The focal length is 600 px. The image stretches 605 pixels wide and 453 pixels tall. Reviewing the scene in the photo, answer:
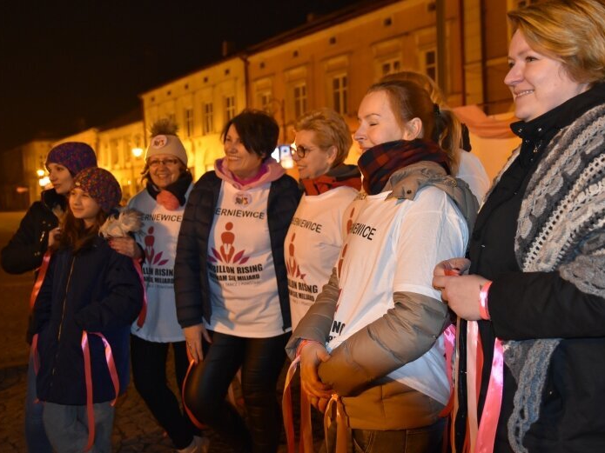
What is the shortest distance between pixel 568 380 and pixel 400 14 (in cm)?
1910

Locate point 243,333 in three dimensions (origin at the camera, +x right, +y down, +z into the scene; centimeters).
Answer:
(-34, 62, 348)

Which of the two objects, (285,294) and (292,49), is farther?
(292,49)

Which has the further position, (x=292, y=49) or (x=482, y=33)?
(x=292, y=49)

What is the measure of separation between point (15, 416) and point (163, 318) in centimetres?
178

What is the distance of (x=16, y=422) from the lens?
454 cm

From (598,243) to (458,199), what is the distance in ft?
2.29

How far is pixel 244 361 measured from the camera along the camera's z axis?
3.52m

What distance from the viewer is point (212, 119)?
3097 centimetres

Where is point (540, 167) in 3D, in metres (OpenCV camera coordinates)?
(0.59, -0.15, 1.49)

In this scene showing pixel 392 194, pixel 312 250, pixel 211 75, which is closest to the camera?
pixel 392 194

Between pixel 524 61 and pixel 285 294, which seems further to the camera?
pixel 285 294

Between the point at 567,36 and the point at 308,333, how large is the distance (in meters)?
1.27

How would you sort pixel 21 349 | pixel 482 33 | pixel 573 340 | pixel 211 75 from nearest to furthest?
pixel 573 340 < pixel 21 349 < pixel 482 33 < pixel 211 75

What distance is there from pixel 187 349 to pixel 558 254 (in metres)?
2.68

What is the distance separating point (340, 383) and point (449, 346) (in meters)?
0.45

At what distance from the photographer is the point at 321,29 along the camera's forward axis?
22380 millimetres

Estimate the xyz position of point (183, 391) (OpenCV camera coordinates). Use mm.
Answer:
(-703, 976, 3566)

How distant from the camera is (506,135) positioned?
9769 mm

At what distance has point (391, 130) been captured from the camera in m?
2.19

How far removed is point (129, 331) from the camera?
346 centimetres

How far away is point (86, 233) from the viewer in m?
3.39

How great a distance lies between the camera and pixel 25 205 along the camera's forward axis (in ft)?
264
